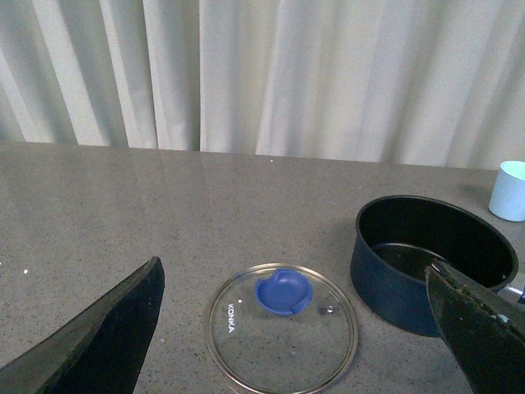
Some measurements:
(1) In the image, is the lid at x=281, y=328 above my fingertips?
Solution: no
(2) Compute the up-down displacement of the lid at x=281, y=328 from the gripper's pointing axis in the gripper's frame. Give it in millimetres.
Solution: down by 226 mm
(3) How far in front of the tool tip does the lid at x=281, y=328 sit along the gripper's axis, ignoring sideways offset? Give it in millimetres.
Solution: about 160 mm
